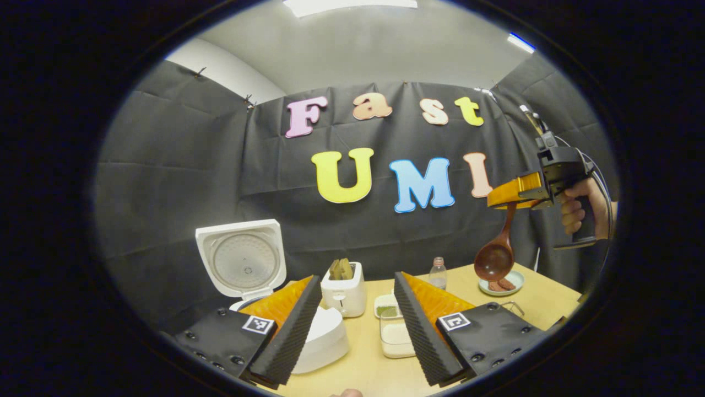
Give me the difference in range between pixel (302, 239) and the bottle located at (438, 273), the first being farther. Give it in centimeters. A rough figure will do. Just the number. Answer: 47
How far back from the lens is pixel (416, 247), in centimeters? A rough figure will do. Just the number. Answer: 91
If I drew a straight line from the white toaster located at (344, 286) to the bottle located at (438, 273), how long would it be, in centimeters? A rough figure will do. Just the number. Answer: 31
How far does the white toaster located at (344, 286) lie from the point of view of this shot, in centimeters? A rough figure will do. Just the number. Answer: 52
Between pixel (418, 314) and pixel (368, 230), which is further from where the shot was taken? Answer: pixel (368, 230)
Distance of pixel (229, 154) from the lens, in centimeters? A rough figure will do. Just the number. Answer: 90
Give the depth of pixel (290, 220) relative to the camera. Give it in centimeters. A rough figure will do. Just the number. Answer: 95
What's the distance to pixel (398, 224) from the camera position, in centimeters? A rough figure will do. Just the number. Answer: 93
